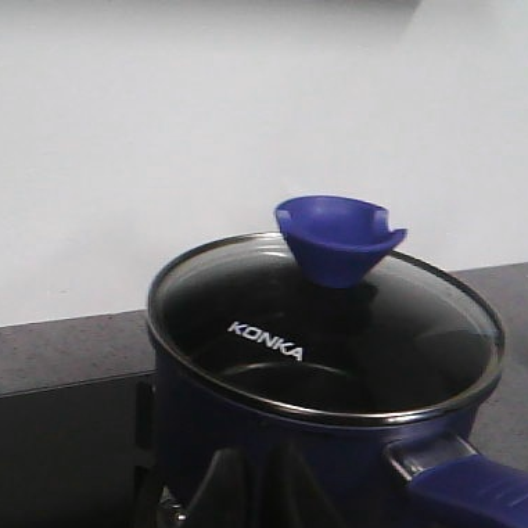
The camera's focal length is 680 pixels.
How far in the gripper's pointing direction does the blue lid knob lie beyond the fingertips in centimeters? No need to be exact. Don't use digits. seventeen centimetres
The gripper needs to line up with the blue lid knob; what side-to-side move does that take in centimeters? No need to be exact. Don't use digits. four centimetres to the right
